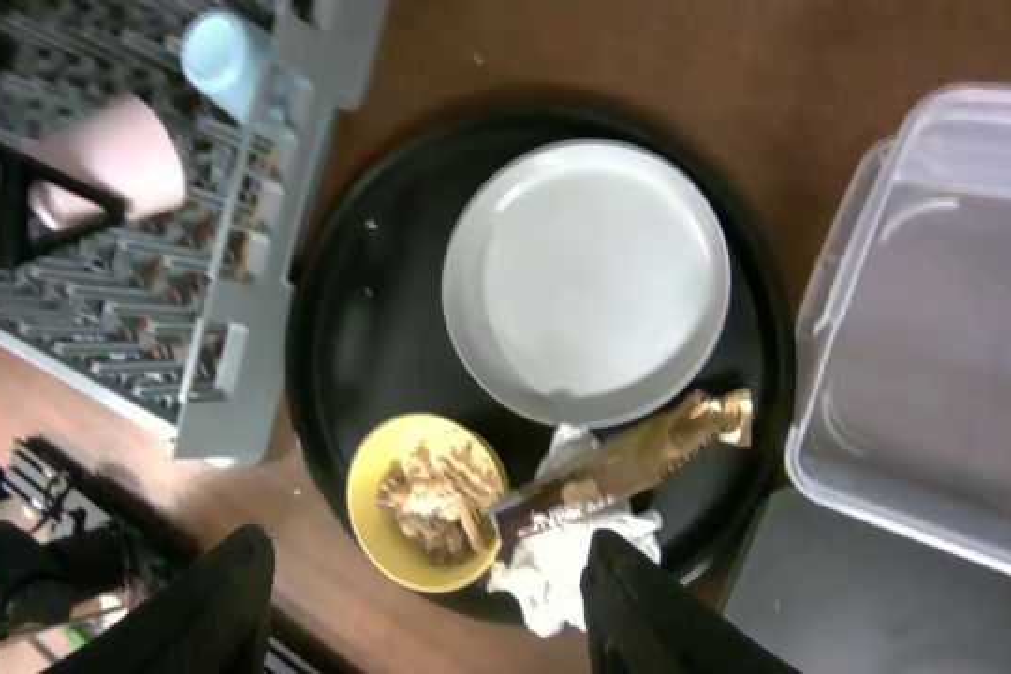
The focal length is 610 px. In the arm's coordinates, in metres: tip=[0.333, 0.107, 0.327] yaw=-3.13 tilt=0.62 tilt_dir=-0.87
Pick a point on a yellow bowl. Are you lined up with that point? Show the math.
Yellow bowl: at (394, 551)
Where the gripper would land if it went straight down: (638, 407)
Gap right in the image ≈ -0.166 m
Gap up in the image ≈ -0.107 m
Image right, in the arm's axes = (cos(yaw), sin(yaw)) = (cos(-3.13), sin(-3.13)) = (-1.000, -0.012)
Image up, in the arm's axes = (-sin(yaw), cos(yaw)) = (0.012, -1.000)
Move = gap right × image right + gap up × image up = -0.166 × (-1.000, -0.012) + (-0.107) × (0.012, -1.000) = (0.165, 0.109) m
Target = tip + move = (0.333, 0.107) + (0.165, 0.109) = (0.498, 0.216) m
Distance to move = √(0.165² + 0.109²) = 0.198 m
Lined up (within 0.02 m)? 0.198 ≥ 0.02, so no
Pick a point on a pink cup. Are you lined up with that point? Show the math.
Pink cup: at (115, 150)
Where the gripper would land if it went straight down: (638, 407)
Gap right in the image ≈ -0.301 m
Gap up in the image ≈ 0.165 m
Image right, in the arm's axes = (cos(yaw), sin(yaw)) = (cos(-3.13), sin(-3.13)) = (-1.000, -0.012)
Image up, in the arm's axes = (-sin(yaw), cos(yaw)) = (0.012, -1.000)
Move = gap right × image right + gap up × image up = -0.301 × (-1.000, -0.012) + 0.165 × (0.012, -1.000) = (0.303, -0.161) m
Target = tip + move = (0.333, 0.107) + (0.303, -0.161) = (0.636, -0.054) m
Distance to move = √(0.303² + (-0.161)²) = 0.343 m
Lined up (within 0.02 m)? 0.343 ≥ 0.02, so no
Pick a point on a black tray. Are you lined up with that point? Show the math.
Black tray: at (377, 367)
Where the gripper would land if it went straight down: (638, 407)
Gap right in the image ≈ -0.200 m
Gap up in the image ≈ 0.024 m
Image right, in the arm's axes = (cos(yaw), sin(yaw)) = (cos(-3.13), sin(-3.13)) = (-1.000, -0.012)
Image up, in the arm's axes = (-sin(yaw), cos(yaw)) = (0.012, -1.000)
Move = gap right × image right + gap up × image up = -0.200 × (-1.000, -0.012) + 0.024 × (0.012, -1.000) = (0.200, -0.022) m
Target = tip + move = (0.333, 0.107) + (0.200, -0.022) = (0.533, 0.085) m
Distance to move = √(0.200² + (-0.022)²) = 0.201 m
Lined up (within 0.02 m)? 0.201 ≥ 0.02, so no
